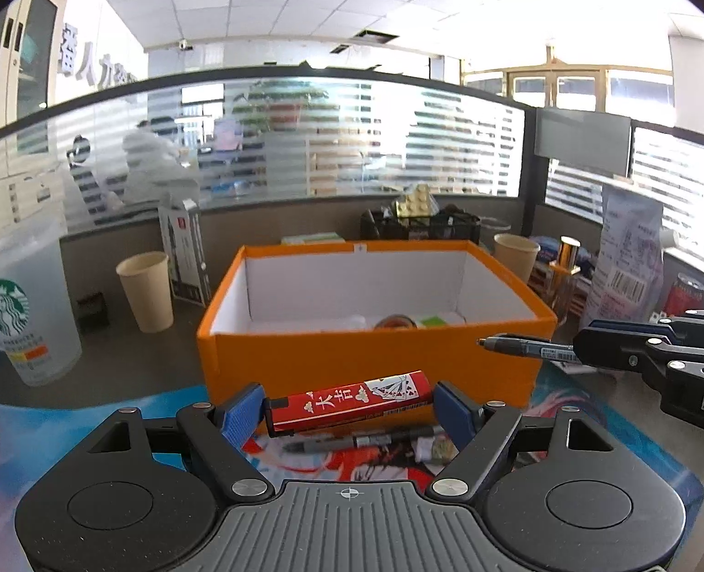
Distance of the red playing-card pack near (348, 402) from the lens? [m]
Estimated at 0.136 metres.
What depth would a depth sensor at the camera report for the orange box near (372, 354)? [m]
I'd estimate 0.233 metres.
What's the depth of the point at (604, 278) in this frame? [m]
I'd estimate 0.326 metres.
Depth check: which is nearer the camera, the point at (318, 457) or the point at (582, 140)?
Pretty sure it's the point at (318, 457).
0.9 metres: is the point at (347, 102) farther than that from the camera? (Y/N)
N.
